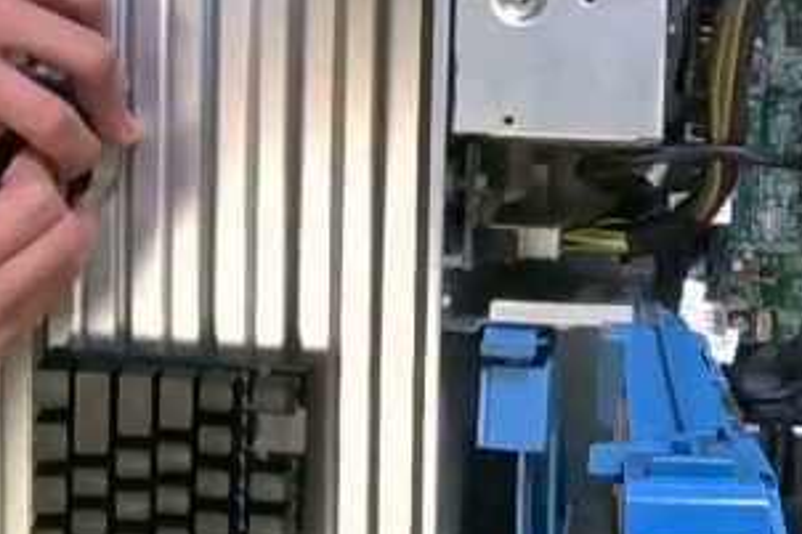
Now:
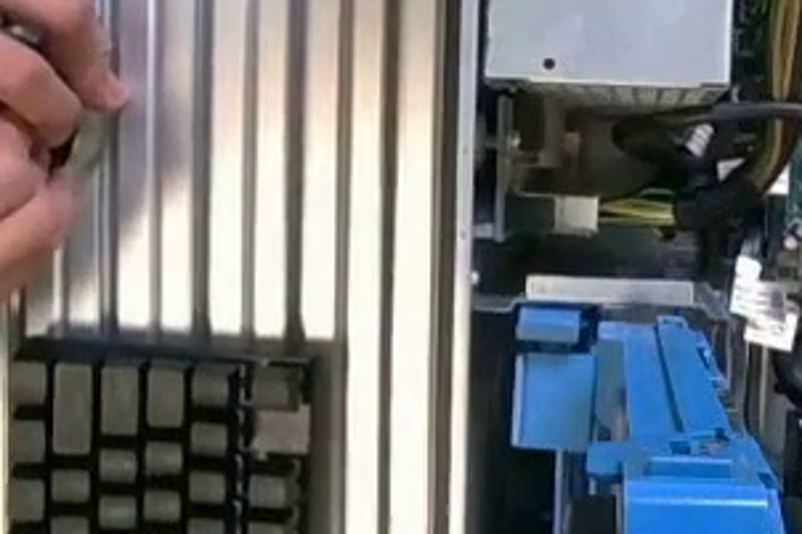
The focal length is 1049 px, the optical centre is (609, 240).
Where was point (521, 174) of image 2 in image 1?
[490, 208]
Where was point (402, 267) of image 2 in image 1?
[389, 284]
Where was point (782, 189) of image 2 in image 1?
[724, 220]
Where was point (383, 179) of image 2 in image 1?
[373, 205]
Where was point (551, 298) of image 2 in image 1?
[511, 320]
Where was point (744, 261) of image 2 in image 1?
[691, 284]
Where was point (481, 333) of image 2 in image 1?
[451, 350]
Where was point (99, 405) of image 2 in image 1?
[116, 409]
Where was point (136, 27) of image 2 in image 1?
[149, 67]
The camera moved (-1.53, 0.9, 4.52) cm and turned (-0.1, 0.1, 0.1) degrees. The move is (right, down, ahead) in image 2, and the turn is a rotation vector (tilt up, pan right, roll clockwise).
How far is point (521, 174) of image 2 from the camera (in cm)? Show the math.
Match in image 1: (490, 208)
Lens distortion: small
Corrected for the turn = (490, 208) rotated by (0.1, -0.1, -0.1) degrees = (488, 206)
Disparity in x = 488 − 521 = -33 px
Pixels from centre = 488 − 609 = -121 px
Depth = (focal length × move right − pixels from centre × move ahead) ÷ disparity = (1049 × (-1.53) − (-121) × 4.52) ÷ (-33) = (-1604.97 − (-546.92)) ÷ (-33) = -1058.05 ÷ (-33) = 32.1 cm
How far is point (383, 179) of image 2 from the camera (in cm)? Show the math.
Match in image 1: (373, 205)
Lens distortion: small
Corrected for the turn = (373, 205) rotated by (0.1, -0.1, -0.1) degrees = (371, 204)
Disparity in y = 204 − 179 = 25 px
Pixels from centre = 204 − 240 = -36 px
Depth = (focal length × move down − pixels from centre × move ahead) ÷ disparity = (1049 × 0.9 − (-36) × 4.52) ÷ 25 = (944.1 − (-162.72)) ÷ 25 = 1106.82 ÷ 25 = 44.3 cm
